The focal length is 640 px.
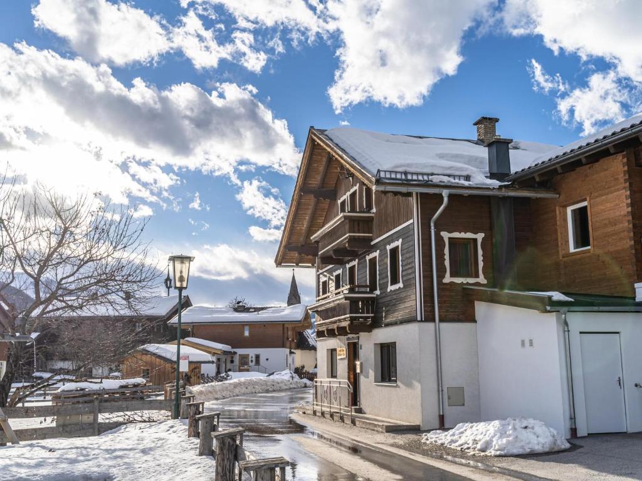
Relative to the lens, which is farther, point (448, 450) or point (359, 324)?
point (359, 324)

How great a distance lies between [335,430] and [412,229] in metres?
6.18

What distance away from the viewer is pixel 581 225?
57.4 ft

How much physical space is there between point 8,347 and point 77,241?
2655 millimetres

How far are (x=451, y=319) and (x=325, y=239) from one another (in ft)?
27.2

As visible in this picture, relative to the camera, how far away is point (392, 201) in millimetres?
19969

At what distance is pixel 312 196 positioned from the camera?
2744 cm

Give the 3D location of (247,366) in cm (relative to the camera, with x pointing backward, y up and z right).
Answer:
(-5919, -1165, -677)

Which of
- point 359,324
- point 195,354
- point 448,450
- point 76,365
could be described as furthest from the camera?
point 195,354

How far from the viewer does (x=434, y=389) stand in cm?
1719

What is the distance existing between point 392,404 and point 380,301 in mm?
3353

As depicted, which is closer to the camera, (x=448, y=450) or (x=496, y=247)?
(x=448, y=450)

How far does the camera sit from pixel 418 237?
17.9 m

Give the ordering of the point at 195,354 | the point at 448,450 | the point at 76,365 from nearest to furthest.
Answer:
the point at 448,450 → the point at 76,365 → the point at 195,354

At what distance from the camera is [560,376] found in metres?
13.9

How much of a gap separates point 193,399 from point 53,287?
16.0 ft

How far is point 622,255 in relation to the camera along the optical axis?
15344mm

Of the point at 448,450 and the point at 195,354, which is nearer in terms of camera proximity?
the point at 448,450

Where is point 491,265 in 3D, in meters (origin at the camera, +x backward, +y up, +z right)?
(-18.34, -0.71, 4.89)

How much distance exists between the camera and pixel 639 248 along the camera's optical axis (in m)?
15.0

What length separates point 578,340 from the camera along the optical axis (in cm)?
1417

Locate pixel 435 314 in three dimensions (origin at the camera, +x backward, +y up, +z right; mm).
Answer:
(-17484, -2034, 3132)

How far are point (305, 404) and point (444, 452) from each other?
1518 cm
